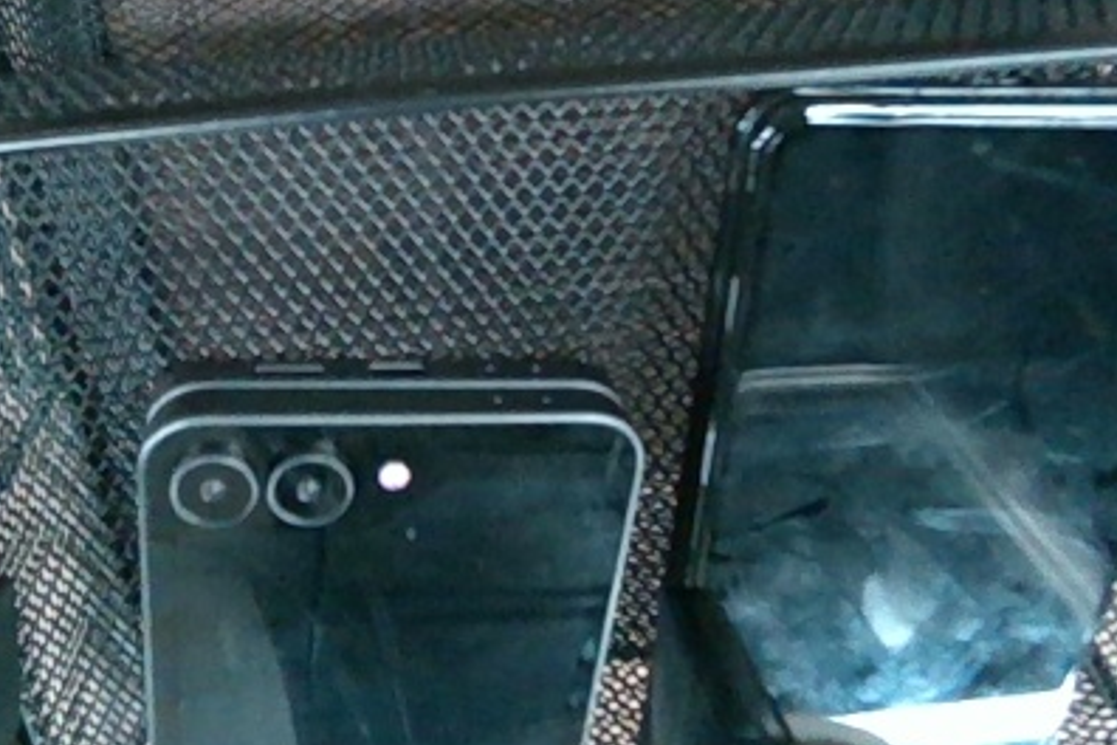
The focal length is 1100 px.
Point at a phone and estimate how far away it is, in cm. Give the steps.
Location: (385, 548)
Endpoints: (143, 599), (620, 578)
Size in pixels = sqrt((620 - 143)^2 + (599 - 578)^2) = 477 px
Actual size: about 7.2 cm
Depth = focal length * actual size / size in pixels = 1100 * 7.2 / 477 = 16.6 cm
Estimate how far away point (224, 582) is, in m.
0.162
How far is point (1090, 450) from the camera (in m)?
0.164
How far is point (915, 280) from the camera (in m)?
0.149
